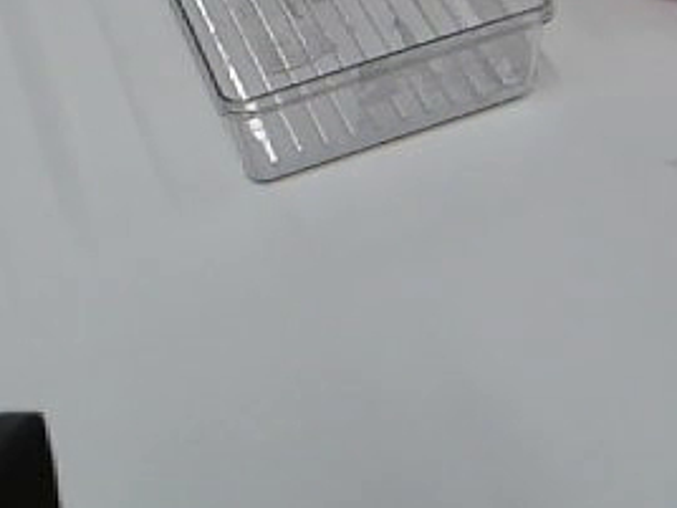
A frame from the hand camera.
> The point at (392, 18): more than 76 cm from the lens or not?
no
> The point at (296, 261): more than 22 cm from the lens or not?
yes
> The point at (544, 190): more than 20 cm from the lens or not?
yes
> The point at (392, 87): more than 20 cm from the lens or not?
yes
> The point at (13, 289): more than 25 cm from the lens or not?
yes
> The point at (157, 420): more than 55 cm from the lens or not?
no
